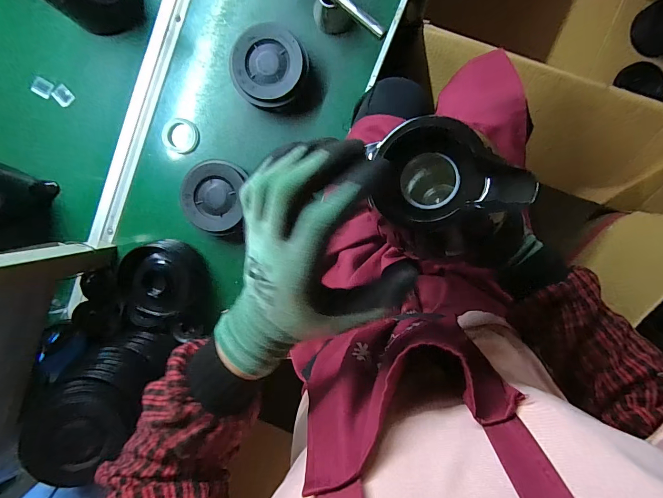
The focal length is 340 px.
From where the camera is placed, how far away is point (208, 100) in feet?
1.857

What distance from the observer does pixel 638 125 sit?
1.781ft

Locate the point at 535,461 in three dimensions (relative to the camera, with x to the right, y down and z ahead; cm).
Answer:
(12.1, 12.6, 20.3)

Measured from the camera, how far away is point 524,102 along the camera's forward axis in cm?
45.4

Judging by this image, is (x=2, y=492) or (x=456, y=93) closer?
(x=456, y=93)

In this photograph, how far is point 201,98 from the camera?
0.566m

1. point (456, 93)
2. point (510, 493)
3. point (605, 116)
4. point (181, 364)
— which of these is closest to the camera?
point (510, 493)

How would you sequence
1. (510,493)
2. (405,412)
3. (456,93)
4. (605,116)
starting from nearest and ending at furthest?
(510,493)
(405,412)
(456,93)
(605,116)

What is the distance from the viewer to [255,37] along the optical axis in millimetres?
507

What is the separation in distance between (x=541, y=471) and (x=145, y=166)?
2.159 feet

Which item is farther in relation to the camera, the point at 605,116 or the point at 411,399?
the point at 605,116

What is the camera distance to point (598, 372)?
33.6 cm

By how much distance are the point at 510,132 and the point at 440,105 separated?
0.102 metres

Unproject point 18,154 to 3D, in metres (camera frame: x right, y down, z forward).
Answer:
(-0.554, -0.167, 0.610)

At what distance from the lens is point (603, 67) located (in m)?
0.834

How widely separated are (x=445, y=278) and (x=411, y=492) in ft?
0.990

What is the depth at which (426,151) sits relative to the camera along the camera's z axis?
24.2cm

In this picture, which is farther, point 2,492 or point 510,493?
point 2,492

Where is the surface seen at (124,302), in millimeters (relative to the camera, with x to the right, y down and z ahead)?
(-351, 90, 580)

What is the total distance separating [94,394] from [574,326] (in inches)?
22.11

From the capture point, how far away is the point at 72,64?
22.50 inches

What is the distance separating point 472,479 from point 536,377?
0.219m

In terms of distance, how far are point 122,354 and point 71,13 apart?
1.703ft
